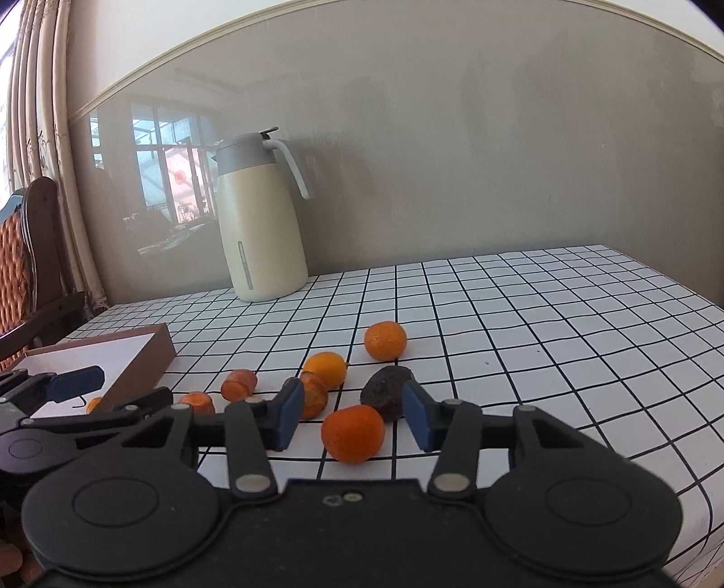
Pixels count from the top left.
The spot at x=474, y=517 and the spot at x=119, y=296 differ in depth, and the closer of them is the spot at x=474, y=517.
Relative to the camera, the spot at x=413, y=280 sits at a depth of 51.2 cm.
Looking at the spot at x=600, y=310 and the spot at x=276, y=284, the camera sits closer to the spot at x=600, y=310.
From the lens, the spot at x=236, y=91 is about 53.9 cm away.
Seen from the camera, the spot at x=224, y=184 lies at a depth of 48.4 cm.
